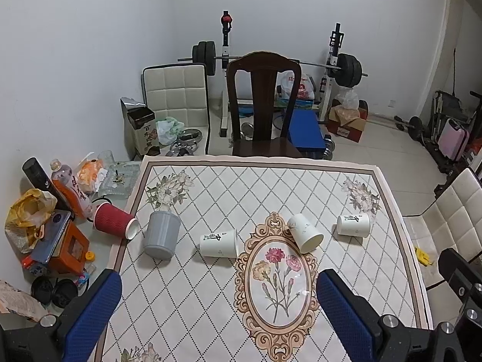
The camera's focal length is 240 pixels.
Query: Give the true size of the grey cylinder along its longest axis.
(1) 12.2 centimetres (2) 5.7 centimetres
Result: 1
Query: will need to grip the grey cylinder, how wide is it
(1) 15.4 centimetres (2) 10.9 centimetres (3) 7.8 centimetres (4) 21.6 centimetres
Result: 3
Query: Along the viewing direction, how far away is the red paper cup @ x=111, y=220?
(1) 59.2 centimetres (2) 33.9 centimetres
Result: 1
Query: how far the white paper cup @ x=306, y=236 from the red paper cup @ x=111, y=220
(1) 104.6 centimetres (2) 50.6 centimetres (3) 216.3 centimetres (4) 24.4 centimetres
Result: 2
